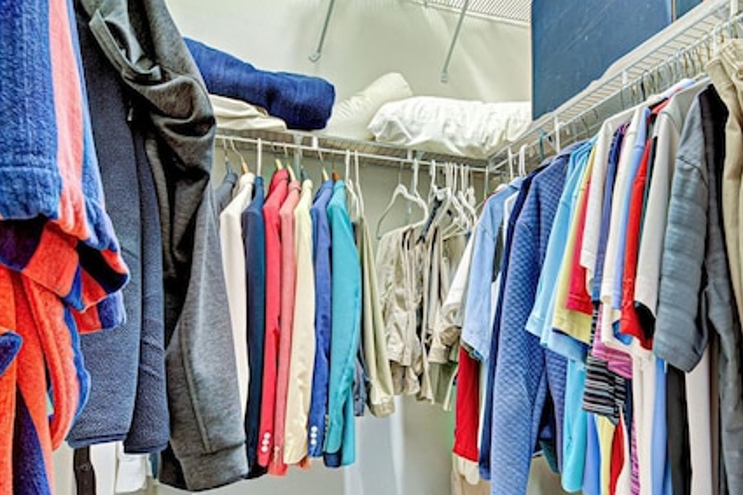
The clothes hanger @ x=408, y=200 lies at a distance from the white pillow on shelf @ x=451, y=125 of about 0.9 ft.
